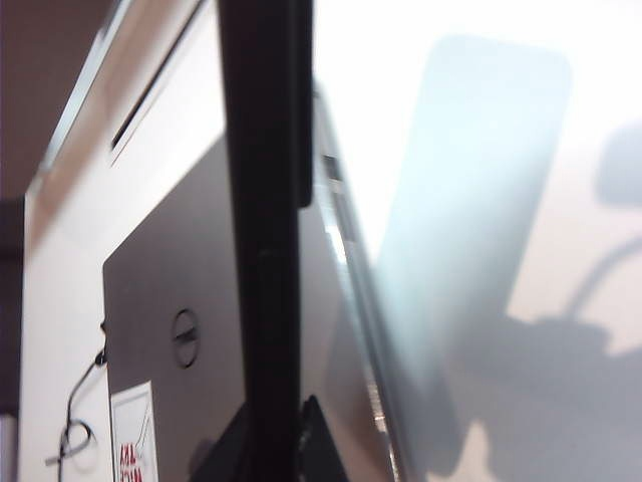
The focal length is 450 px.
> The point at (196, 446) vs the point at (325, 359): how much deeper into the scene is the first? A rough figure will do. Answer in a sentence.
From the camera, the point at (196, 446) is more distant than the point at (325, 359) by 85 mm.
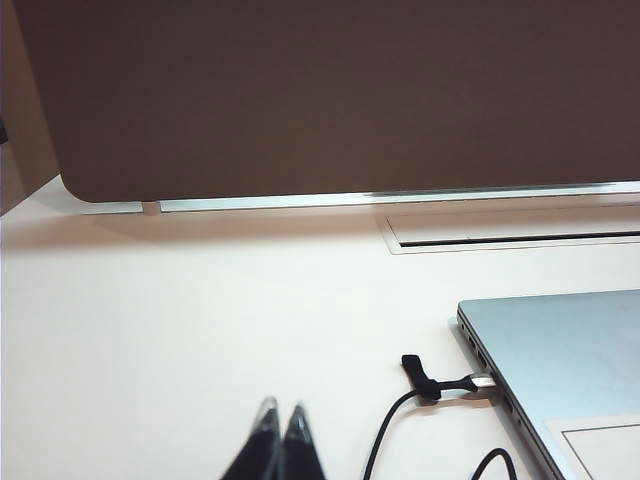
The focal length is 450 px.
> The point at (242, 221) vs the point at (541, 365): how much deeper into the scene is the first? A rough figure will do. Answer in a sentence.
From the camera, the point at (242, 221) is more distant than the point at (541, 365) by 290 mm.
